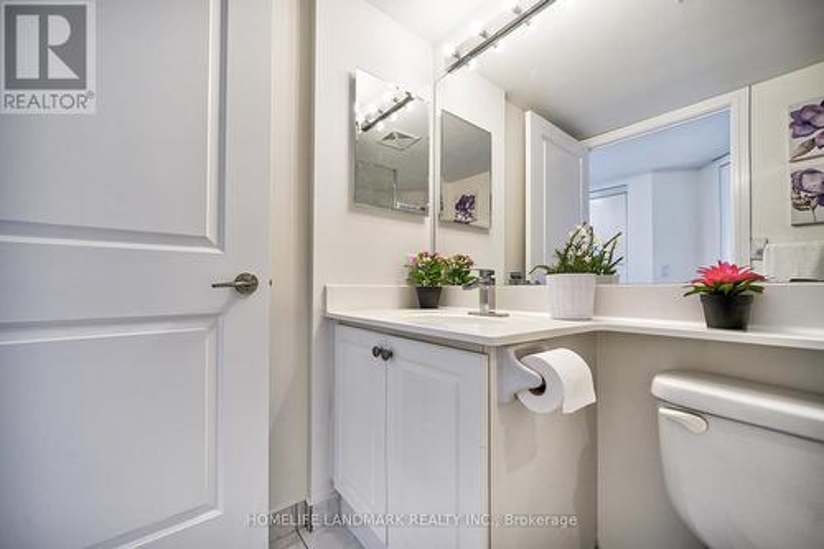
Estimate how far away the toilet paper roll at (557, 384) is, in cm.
68.2
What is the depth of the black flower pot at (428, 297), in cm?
142.1
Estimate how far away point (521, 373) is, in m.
0.696
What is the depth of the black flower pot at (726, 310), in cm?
73.4
